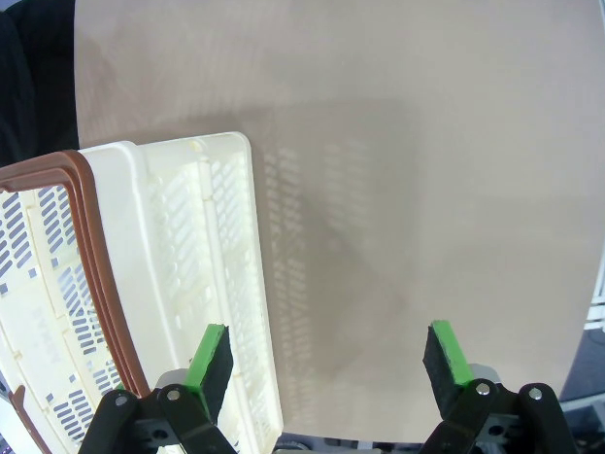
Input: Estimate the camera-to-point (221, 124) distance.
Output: 0.324 meters
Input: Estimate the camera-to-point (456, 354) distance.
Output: 0.106 meters
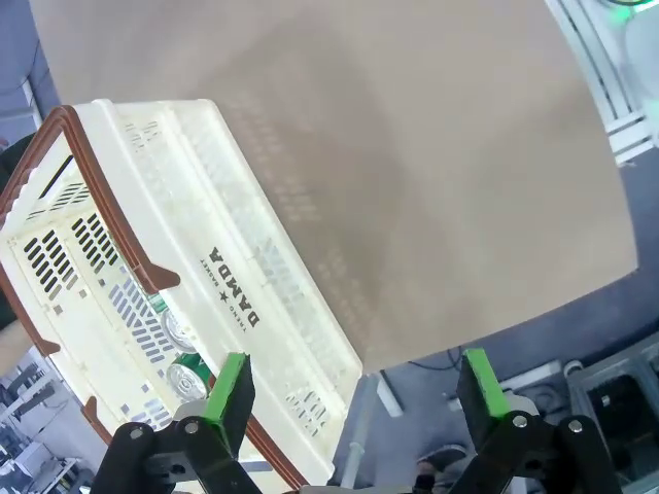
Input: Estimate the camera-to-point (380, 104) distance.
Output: 0.340 meters
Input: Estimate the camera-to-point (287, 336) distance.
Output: 0.347 meters
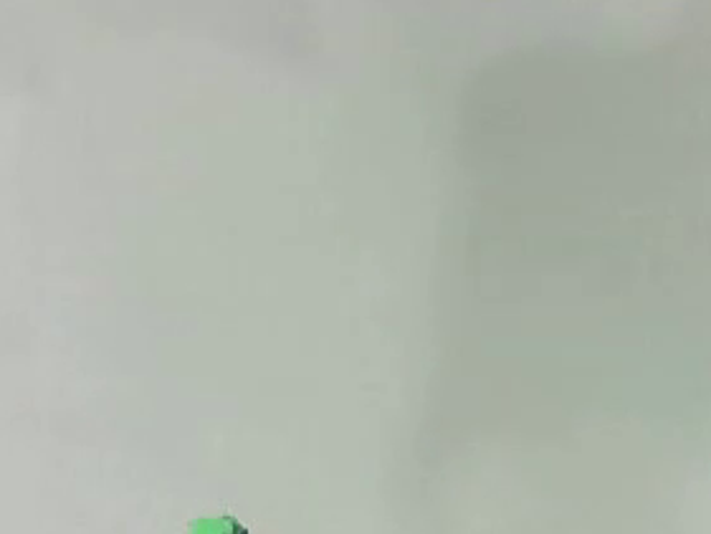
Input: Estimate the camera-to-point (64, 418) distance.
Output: 0.327 meters
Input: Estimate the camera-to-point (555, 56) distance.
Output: 0.296 meters
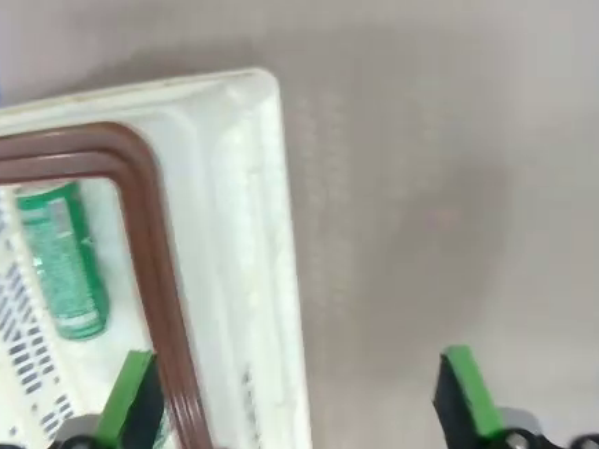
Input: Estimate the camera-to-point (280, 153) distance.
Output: 0.327 meters
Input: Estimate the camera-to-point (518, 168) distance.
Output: 0.321 meters
